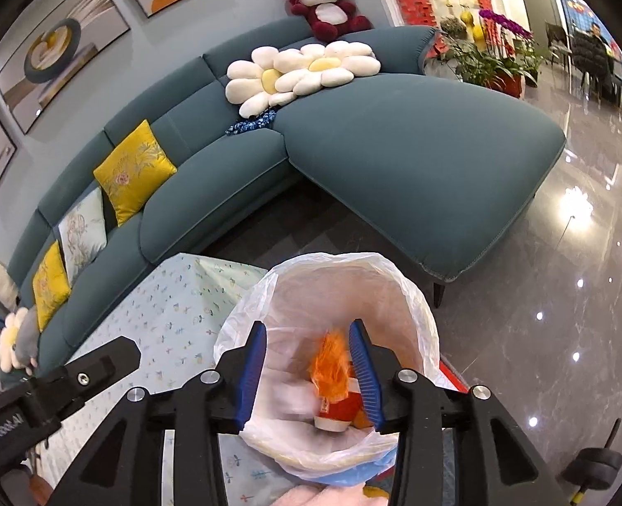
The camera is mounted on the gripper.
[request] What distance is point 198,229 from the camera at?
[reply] 0.883 m.
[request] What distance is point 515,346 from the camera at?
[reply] 0.511 m.
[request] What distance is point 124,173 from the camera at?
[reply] 0.978 m.
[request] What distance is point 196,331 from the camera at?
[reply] 0.367 m.
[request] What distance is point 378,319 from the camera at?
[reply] 0.372 m.
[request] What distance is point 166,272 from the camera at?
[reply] 0.510 m.
